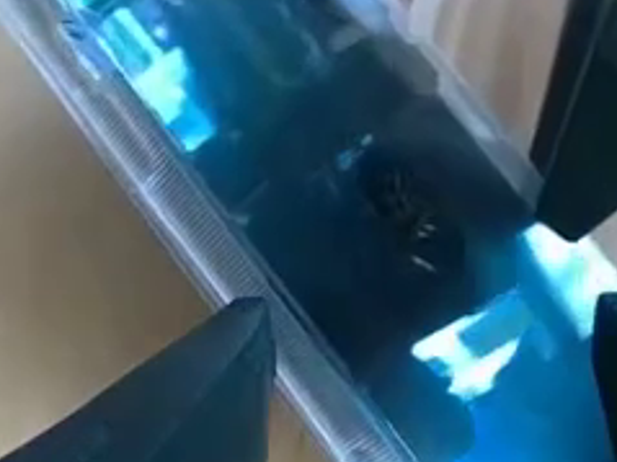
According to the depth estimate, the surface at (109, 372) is fifteen centimetres from the camera.
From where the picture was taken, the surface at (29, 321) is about fifteen centimetres away.
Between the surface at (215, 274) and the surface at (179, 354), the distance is six centimetres.
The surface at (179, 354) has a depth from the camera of nine centimetres.
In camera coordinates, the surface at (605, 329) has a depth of ten centimetres.
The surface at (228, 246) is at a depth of fourteen centimetres.
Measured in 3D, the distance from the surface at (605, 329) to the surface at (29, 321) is ten centimetres.
